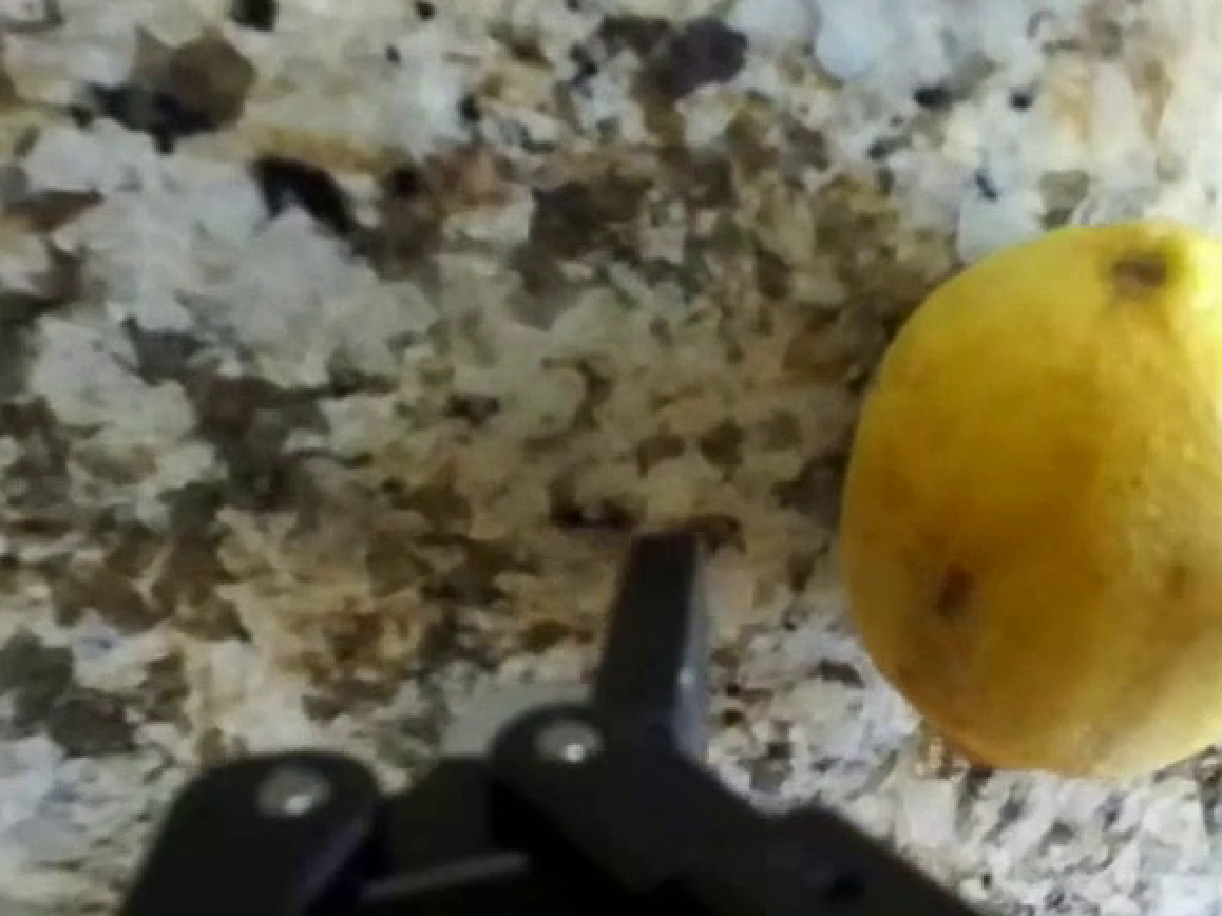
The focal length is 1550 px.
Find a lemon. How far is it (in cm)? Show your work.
Location: (1100, 497)
Edge pixels: (1072, 778), (1121, 223)
Span in pixels = √((1121 - 1072)² + (778 - 223)²) = 557 px
Physical span ≈ 6.3 cm
Depth = focal length × physical span / span in pixels = 1550 × 6.3 / 557 = 17.5 cm
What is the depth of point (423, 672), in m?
0.213
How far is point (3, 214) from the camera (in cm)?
17.5
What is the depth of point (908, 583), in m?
0.173
